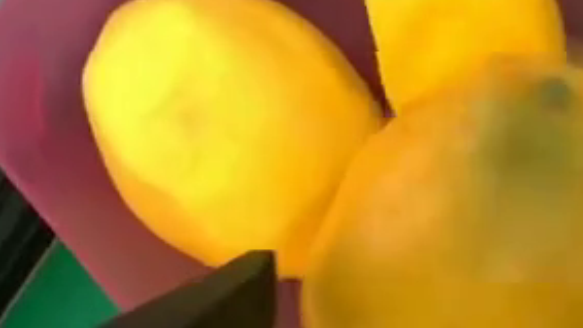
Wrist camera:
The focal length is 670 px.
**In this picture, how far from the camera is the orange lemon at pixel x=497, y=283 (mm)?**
98 millimeters

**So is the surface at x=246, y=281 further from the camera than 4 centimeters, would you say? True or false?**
true

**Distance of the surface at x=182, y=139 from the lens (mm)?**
163 millimeters

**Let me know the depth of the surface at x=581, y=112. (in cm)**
10 centimeters

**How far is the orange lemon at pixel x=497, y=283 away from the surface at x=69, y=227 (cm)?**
12 centimeters

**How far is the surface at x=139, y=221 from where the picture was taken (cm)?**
18 centimeters

